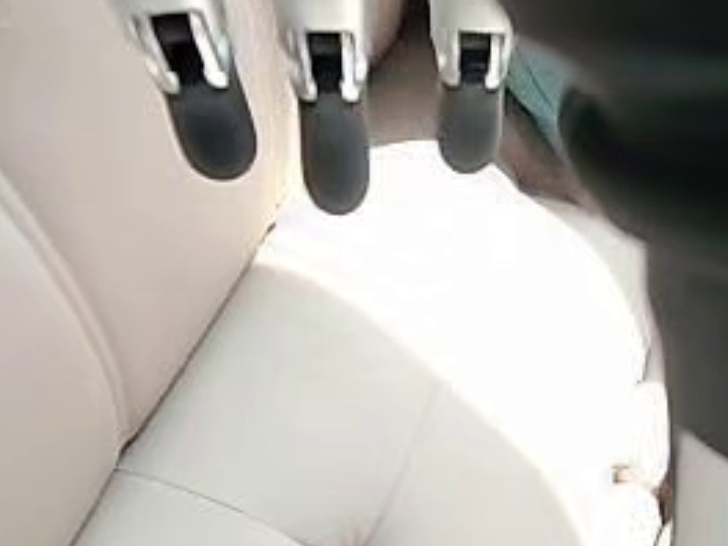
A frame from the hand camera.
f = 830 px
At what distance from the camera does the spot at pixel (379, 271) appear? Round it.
Approx. 65 cm.
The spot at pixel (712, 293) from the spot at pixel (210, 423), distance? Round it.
Approx. 51 cm.
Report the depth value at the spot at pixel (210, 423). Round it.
Approx. 55 cm.
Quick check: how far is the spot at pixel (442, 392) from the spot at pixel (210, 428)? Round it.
Approx. 17 cm.
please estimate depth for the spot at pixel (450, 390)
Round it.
Approx. 62 cm.
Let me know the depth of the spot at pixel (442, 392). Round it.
Approx. 62 cm.
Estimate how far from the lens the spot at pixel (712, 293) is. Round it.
Approx. 6 cm.
